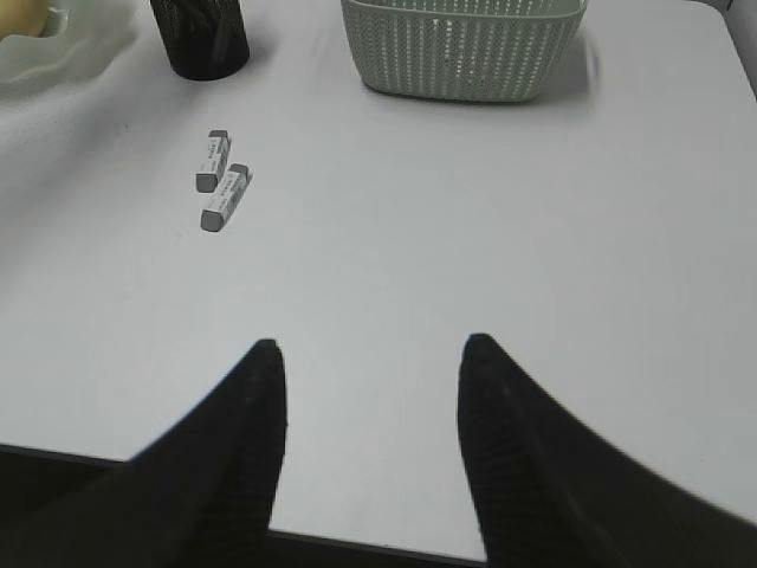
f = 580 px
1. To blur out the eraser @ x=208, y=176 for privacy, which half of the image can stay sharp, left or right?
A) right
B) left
A) right
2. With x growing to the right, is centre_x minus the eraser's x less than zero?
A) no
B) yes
A) no
